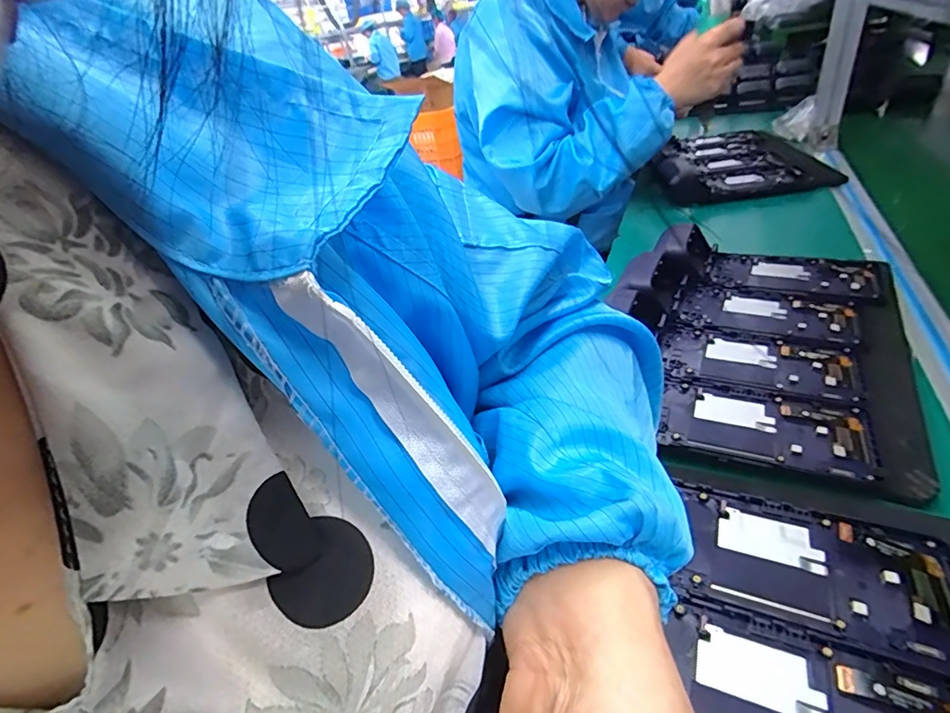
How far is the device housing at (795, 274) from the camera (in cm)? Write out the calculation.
Endpoints: (706, 270), (884, 282)
Physical span ~ 20.1 cm
Span in pixels = sqrt((884 - 706)**2 + (282 - 270)**2) = 178 px
Focal length ~ 480 px
Distance = focal length * physical span / span in pixels = 480 * 20.1 / 178 = 54.2 cm
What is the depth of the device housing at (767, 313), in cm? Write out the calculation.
Endpoints: (677, 303), (861, 331)
Physical span ~ 19.0 cm
Span in pixels = sqrt((861 - 677)**2 + (331 - 303)**2) = 186 px
Distance = focal length * physical span / span in pixels = 480 * 19.0 / 186 = 49.0 cm
